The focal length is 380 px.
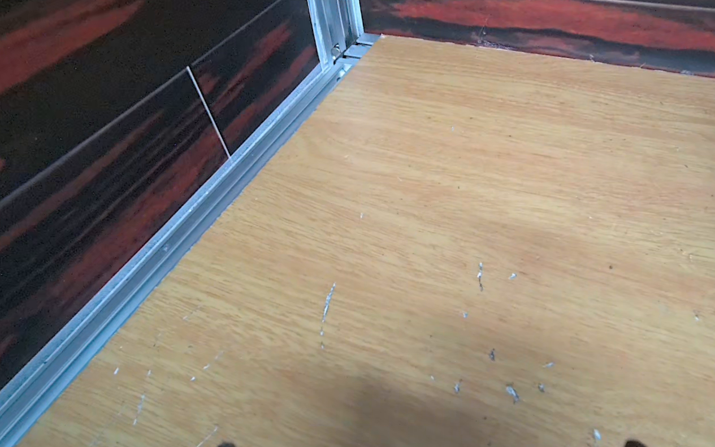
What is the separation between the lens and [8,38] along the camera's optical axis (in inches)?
8.82

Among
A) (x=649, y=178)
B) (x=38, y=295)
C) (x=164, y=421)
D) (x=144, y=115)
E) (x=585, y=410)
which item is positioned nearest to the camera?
(x=585, y=410)

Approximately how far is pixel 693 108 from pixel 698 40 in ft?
0.25

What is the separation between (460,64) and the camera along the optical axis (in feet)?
1.20

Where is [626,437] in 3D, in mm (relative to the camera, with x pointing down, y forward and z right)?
(84, 141, 113)

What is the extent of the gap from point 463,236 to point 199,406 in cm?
16.1

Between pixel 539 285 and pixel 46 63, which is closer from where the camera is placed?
pixel 539 285

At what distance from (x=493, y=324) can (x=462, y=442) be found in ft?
0.18

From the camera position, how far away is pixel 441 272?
211 mm

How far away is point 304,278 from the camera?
229 millimetres

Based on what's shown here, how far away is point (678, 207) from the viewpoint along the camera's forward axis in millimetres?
210

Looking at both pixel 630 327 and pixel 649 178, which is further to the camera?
pixel 649 178

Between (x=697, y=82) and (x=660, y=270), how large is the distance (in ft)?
0.71

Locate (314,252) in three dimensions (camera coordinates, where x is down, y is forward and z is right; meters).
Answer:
(0.017, 0.240, -0.024)

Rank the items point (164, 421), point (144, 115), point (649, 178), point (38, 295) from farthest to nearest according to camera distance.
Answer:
point (144, 115), point (38, 295), point (649, 178), point (164, 421)

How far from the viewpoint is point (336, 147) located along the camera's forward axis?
12.11 inches

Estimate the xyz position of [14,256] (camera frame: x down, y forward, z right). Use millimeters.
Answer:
(18, 245, -189)

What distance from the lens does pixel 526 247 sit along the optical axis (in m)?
0.21

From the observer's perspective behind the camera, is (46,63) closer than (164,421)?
No

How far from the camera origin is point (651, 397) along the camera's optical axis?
0.15 metres

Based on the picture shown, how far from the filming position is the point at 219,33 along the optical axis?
0.33 metres

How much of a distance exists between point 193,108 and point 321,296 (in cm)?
19.1

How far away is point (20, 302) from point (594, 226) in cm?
34.0
